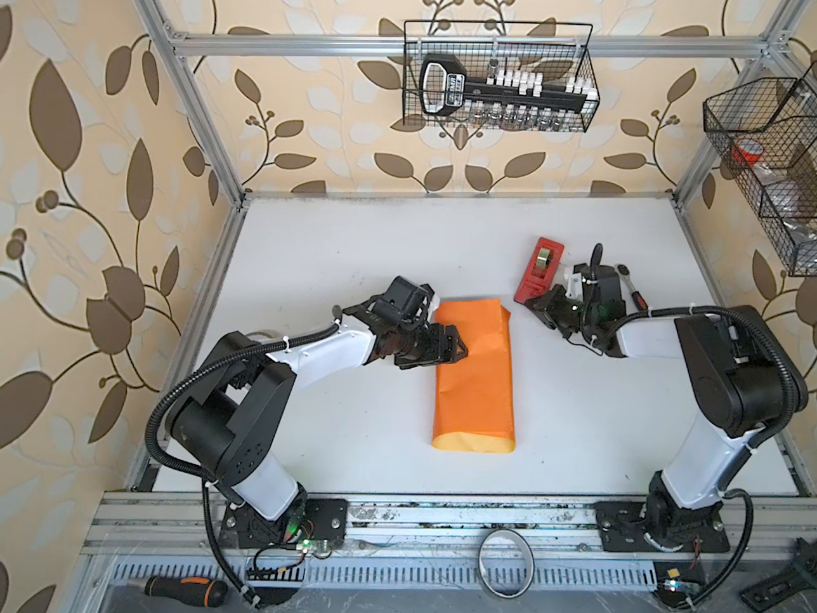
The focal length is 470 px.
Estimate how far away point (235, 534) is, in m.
0.739
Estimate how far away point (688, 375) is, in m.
0.547
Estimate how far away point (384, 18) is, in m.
0.907
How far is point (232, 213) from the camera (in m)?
1.264
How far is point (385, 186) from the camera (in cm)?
123.8
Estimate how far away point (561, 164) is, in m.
1.189
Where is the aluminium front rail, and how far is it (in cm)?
(421, 542), 74.2 cm
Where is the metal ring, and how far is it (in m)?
(531, 549), 0.742 m
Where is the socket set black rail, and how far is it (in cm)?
(445, 89), 85.8 cm
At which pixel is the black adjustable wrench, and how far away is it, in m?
(813, 568), 0.707 m
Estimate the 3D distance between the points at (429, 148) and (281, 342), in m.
0.739
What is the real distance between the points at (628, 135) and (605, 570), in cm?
88.2
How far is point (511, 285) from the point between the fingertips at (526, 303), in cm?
7.5
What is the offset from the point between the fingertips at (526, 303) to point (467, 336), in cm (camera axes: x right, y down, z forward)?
-13.3, 5.0, -9.1
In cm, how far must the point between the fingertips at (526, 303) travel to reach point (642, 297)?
26.2
